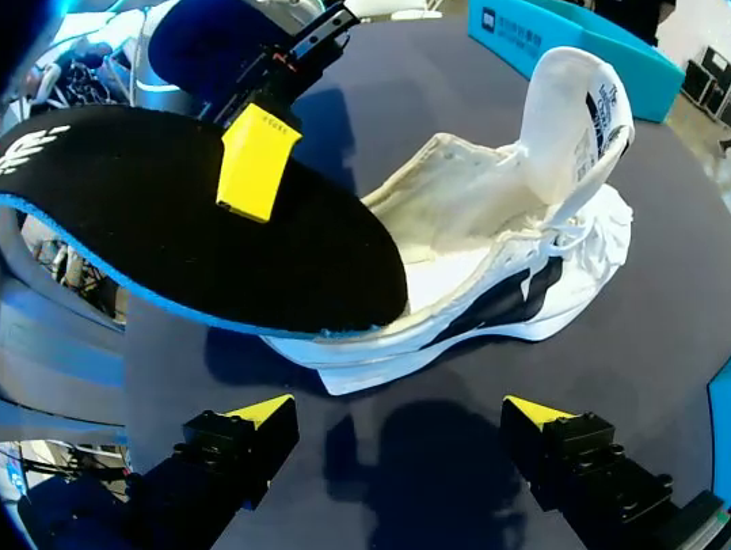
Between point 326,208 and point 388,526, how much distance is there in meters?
0.207

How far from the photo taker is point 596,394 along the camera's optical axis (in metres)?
0.149

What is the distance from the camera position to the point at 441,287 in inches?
7.17

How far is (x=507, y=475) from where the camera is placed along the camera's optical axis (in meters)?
0.143

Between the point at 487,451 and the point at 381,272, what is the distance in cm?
14.9

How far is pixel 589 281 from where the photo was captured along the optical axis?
147 millimetres

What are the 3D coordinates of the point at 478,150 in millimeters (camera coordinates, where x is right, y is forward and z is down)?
(53, 123, -63)

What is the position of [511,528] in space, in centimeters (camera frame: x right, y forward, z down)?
(9.9, 12.2, 18.1)

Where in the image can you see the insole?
[151,235]

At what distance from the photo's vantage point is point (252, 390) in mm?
208

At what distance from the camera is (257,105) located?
0.087m

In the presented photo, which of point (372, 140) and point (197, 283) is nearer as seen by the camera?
point (197, 283)

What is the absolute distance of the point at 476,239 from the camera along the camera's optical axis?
0.178m

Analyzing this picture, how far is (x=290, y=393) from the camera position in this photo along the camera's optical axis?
0.201 metres

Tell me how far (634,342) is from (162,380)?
45.2 cm

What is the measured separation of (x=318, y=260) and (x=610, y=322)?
23.2 centimetres

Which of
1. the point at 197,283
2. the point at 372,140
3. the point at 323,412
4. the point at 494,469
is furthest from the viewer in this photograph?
the point at 372,140

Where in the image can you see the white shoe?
(490,249)

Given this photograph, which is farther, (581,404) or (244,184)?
(581,404)
